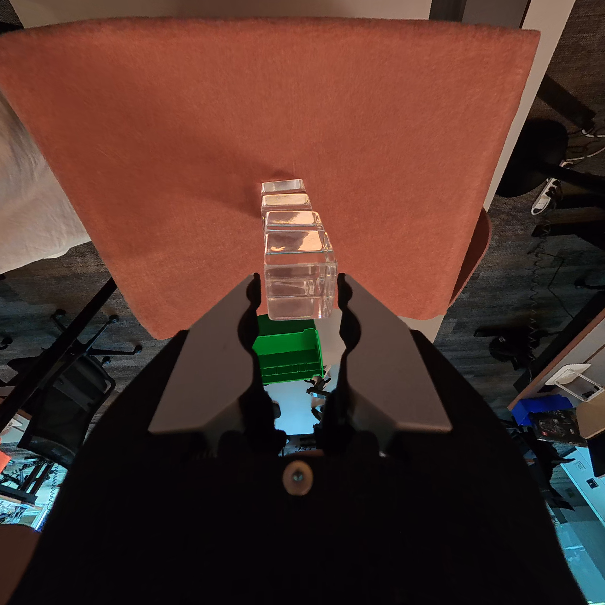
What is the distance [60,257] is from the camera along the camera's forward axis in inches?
66.98

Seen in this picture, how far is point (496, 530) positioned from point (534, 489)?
0.01 metres

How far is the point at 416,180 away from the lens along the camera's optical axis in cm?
22.9

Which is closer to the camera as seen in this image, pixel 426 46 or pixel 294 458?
pixel 294 458

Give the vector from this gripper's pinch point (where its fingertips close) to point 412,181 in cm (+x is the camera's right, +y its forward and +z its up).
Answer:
(10.0, 7.7, 9.4)

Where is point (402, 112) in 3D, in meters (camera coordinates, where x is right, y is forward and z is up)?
(0.079, 0.201, 0.150)

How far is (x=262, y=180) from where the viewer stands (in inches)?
9.16

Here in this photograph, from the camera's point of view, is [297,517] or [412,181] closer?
[297,517]

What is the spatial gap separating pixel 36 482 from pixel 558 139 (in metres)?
6.63

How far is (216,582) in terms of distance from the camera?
0.04 metres

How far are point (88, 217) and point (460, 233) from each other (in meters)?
0.35

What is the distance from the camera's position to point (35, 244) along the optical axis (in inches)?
20.19

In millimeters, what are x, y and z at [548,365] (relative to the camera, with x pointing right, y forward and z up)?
(1574, 1625, -400)

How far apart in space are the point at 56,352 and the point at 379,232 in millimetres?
1270

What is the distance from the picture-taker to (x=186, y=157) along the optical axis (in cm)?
21.3

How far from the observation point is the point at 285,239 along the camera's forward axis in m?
0.14

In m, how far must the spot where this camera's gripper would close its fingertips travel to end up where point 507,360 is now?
3.12

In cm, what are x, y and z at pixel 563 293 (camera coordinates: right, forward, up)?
(216.3, 210.3, 7.7)

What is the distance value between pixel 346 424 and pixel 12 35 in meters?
0.32

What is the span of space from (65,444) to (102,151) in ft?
7.08

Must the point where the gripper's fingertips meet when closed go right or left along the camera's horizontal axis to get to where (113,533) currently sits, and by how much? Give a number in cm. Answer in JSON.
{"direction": "left", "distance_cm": 3.1}

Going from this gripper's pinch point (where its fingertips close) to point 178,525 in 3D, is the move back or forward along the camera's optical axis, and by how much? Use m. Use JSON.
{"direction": "back", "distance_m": 0.109}

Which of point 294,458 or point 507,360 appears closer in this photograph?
point 294,458

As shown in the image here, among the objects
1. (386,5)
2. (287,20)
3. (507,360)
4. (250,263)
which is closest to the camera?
(287,20)

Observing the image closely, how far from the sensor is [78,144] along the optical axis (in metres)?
0.19

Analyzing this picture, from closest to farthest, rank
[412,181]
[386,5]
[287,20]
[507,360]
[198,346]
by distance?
[198,346] → [287,20] → [412,181] → [386,5] → [507,360]

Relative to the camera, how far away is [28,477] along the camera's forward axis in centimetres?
371.0
